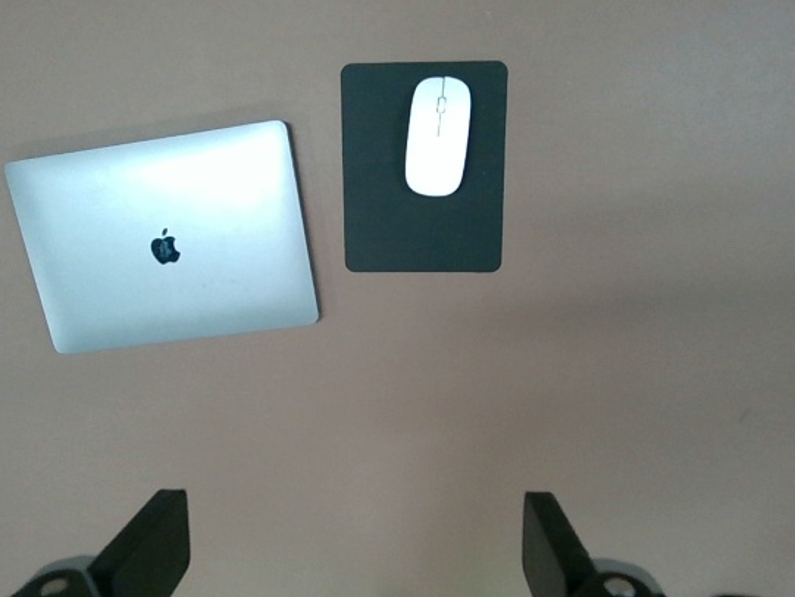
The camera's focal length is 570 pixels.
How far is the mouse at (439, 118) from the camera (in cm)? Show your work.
Real size ~ 11.4 cm
Opposite edges: (431, 196), (444, 76)
Apparent size = sqrt((444 - 431)**2 + (196 - 76)**2) = 121 px
Depth = focal length * real size / apparent size = 570 * 11.4 / 121 = 53.7 cm
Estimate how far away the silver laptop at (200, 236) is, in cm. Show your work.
Real size ~ 30.2 cm
Opposite edges: (32, 263), (302, 220)
Apparent size = sqrt((302 - 32)**2 + (263 - 220)**2) = 273 px
Depth = focal length * real size / apparent size = 570 * 30.2 / 273 = 63.1 cm
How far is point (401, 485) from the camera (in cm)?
66.1
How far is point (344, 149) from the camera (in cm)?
57.7
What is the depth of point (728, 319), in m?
0.599
